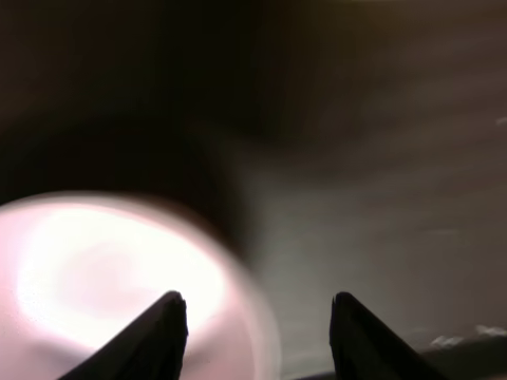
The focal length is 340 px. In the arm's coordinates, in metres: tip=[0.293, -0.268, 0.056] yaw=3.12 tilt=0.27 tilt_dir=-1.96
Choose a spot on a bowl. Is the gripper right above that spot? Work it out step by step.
Bowl: pixel (71, 285)
Going straight down, the gripper lands at: (237, 238)
Offset right in the image ≈ -0.073 m
Offset up in the image ≈ -0.020 m
Image right, in the arm's axes = (cos(yaw), sin(yaw)) = (cos(3.12), sin(3.12)) = (-1.000, 0.022)
Image up, in the arm's axes = (-sin(yaw), cos(yaw)) = (-0.022, -1.000)
Move = offset right × image right + offset up × image up = -0.073 × (-1.000, 0.022) + (-0.020) × (-0.022, -1.000) = (0.073, 0.018) m
Target = tip + move = (0.293, -0.268) + (0.073, 0.018) = (0.366, -0.250) m
Length of the move = √(0.073² + 0.018²) = 0.075 m
Lined up (within 0.02 m)? 0.075 ≥ 0.02, so no
